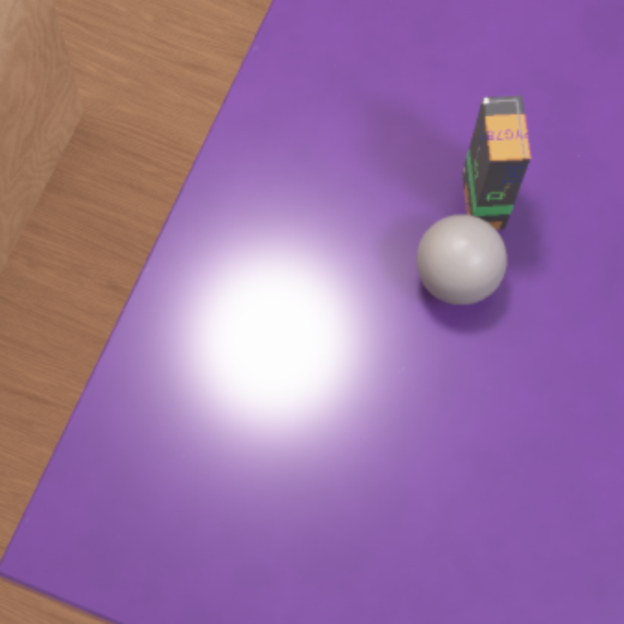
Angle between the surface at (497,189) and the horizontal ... 90°
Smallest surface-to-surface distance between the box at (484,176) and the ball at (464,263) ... 0.5 centimetres
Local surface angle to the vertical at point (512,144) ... 90°
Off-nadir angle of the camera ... 20°
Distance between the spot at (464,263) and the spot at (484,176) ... 5.4 centimetres
